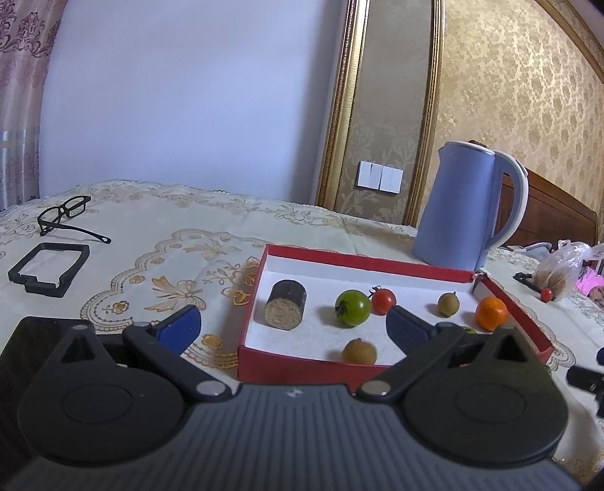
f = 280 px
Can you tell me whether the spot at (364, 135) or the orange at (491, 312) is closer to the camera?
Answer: The orange at (491, 312).
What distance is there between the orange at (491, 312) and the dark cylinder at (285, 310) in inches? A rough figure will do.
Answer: 10in.
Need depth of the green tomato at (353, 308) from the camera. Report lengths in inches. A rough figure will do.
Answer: 10in.
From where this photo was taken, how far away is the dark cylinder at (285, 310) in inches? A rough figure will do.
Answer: 9in.
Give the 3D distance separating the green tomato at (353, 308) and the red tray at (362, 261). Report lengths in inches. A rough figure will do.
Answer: 4in.
